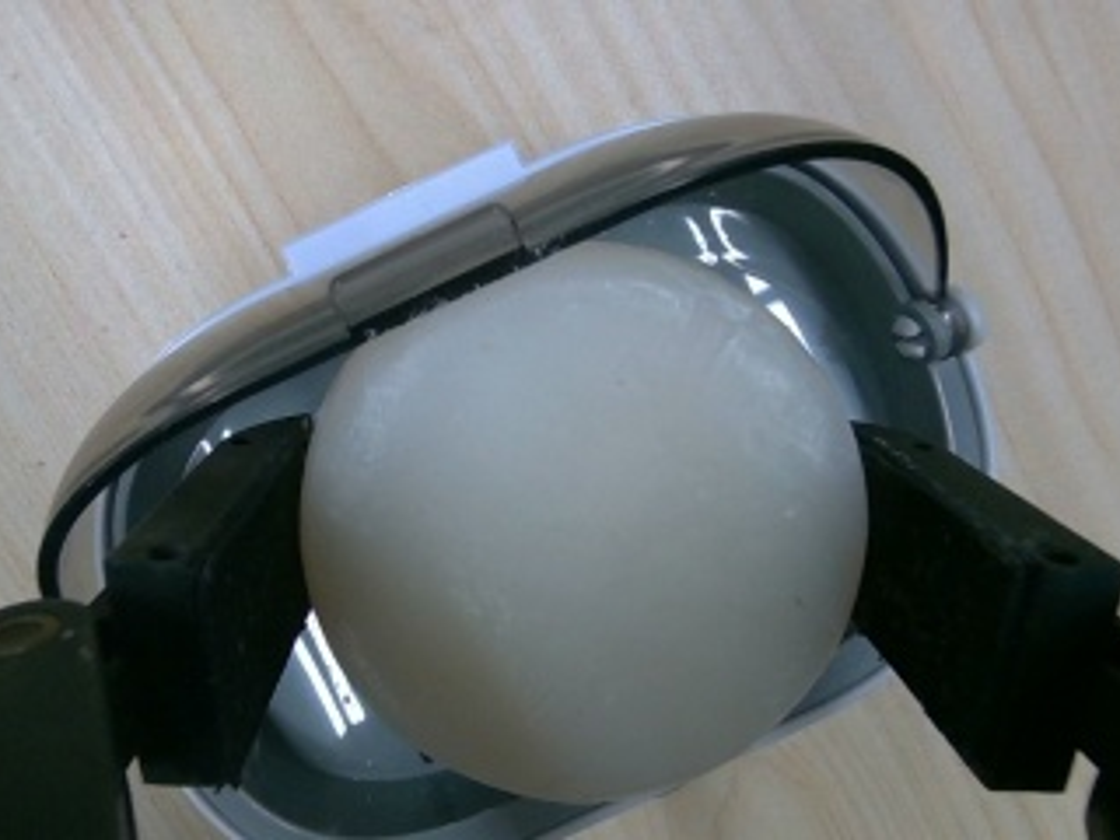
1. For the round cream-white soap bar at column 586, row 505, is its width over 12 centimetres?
No
